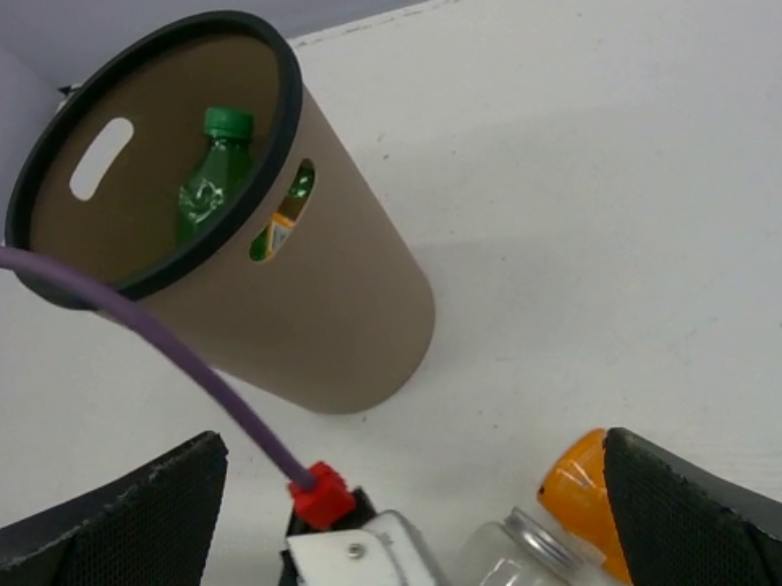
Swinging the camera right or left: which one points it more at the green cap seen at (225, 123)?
left

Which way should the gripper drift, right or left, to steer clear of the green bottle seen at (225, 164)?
right

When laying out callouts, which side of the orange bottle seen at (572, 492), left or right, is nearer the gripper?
left

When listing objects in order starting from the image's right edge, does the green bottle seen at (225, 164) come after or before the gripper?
after

